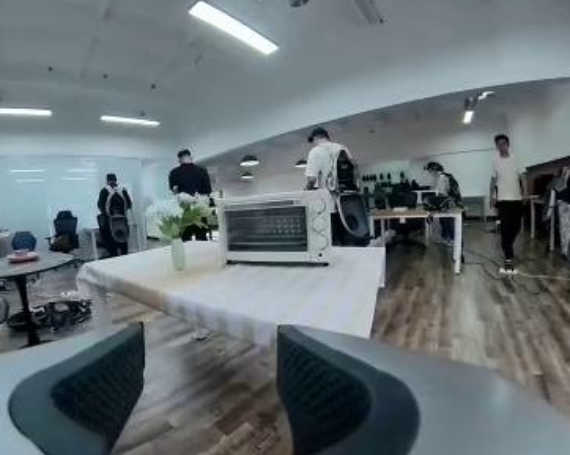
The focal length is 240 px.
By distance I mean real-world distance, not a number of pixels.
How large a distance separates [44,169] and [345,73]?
623.0 cm

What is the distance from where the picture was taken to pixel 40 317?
144.3 cm

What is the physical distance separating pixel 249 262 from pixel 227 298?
0.412 metres

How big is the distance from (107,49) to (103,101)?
1915mm

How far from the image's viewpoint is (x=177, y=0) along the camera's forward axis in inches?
90.17

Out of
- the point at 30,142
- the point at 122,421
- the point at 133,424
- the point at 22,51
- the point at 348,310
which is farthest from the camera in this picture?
the point at 30,142

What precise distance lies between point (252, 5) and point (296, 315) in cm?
405.3

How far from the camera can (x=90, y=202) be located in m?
4.078

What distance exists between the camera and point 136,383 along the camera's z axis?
7.3 centimetres

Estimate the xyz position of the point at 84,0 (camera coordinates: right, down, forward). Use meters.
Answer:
(-2.407, -3.126, 1.603)

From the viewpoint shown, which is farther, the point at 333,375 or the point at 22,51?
the point at 22,51

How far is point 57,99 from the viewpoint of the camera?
10.524 ft

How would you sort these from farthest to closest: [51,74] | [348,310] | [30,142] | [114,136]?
[114,136] → [30,142] → [51,74] → [348,310]

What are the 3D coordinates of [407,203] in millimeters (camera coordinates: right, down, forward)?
(2084, -370, 4110)

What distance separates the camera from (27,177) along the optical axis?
2.953 metres

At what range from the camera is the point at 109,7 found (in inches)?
75.29

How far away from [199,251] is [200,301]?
2.443ft

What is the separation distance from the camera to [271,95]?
421.8 cm

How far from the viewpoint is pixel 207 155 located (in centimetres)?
522.2

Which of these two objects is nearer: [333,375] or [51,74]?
[333,375]

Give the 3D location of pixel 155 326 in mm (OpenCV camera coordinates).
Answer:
(-1126, 945, 1877)

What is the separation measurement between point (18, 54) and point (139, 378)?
5.318m

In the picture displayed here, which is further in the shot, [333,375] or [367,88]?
[367,88]
